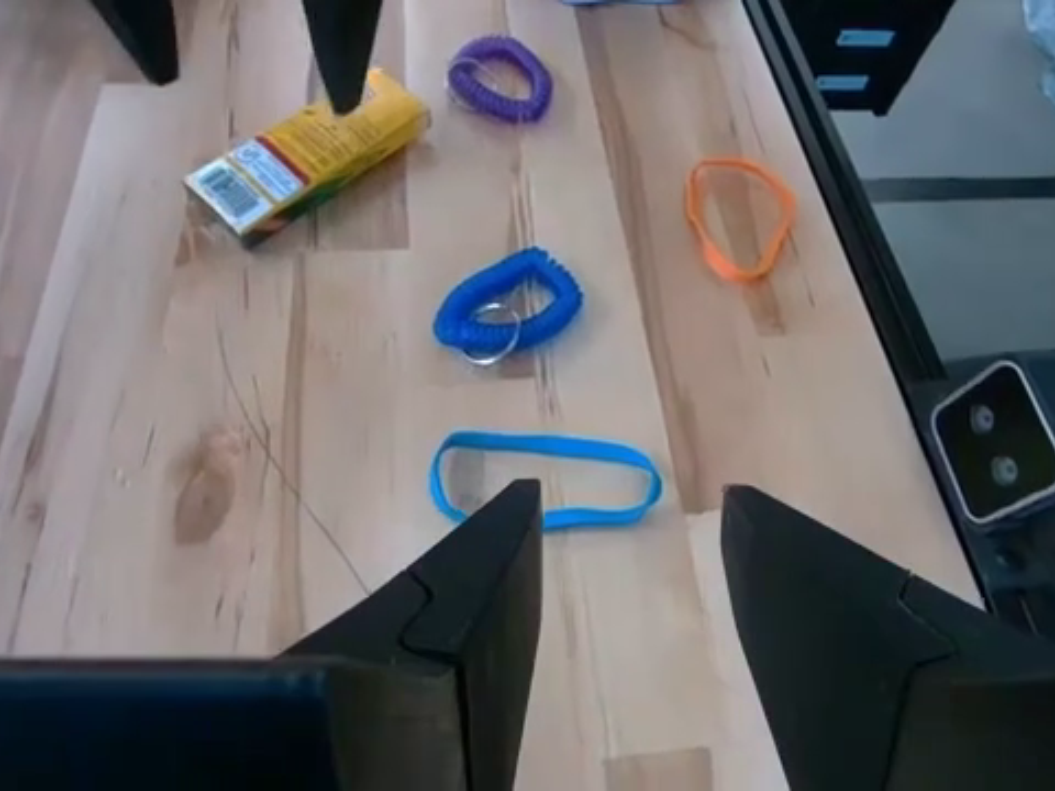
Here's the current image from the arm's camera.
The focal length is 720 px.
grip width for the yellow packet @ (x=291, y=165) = 3.5 cm
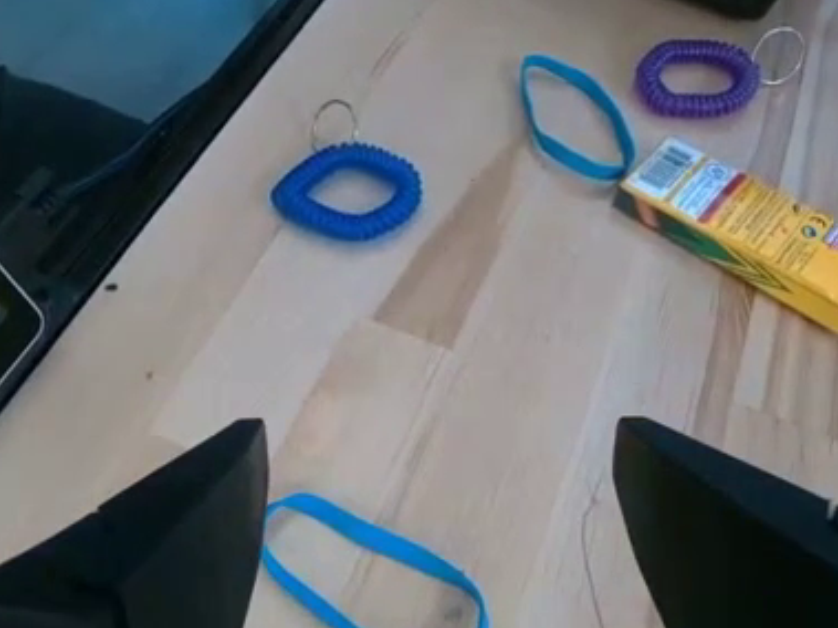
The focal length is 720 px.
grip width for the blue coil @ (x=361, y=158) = 5.2 cm
